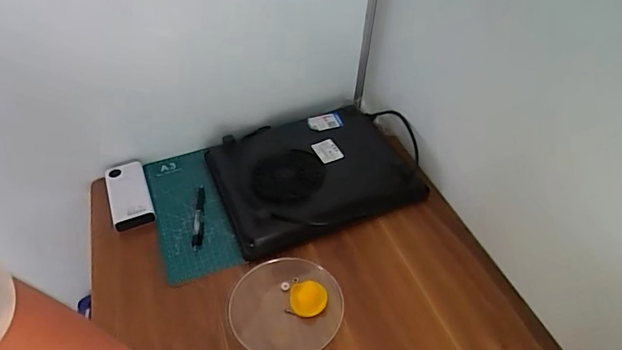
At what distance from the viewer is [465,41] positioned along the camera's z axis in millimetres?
1006

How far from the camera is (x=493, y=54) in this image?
103.3cm

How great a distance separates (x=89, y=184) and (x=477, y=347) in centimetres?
74.0

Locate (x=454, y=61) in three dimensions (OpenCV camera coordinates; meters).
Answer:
(0.331, -0.263, 1.047)

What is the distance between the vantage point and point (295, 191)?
74.5 cm

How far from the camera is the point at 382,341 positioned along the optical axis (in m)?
0.635

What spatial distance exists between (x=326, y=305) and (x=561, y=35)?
0.816 m

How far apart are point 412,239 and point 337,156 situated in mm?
194

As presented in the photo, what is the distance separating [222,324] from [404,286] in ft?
0.892

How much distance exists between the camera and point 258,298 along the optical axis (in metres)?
0.657

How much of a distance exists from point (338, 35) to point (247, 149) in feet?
0.873

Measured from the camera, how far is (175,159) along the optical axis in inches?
34.98

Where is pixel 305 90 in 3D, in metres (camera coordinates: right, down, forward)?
(-0.011, -0.167, 0.893)

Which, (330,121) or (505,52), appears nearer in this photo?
(330,121)

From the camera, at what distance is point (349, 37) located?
0.782 m

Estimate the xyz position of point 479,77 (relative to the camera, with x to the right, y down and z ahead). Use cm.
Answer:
(40.2, -23.2, 108.1)

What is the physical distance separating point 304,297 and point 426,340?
0.181m

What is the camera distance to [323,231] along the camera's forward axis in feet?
2.379

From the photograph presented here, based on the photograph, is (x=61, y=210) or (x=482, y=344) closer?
(x=482, y=344)

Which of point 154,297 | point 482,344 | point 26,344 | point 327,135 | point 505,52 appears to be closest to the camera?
point 26,344

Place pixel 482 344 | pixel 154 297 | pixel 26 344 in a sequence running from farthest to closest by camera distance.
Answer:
pixel 154 297
pixel 482 344
pixel 26 344

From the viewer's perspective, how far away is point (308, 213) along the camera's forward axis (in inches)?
28.81

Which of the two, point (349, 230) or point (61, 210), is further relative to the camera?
point (61, 210)
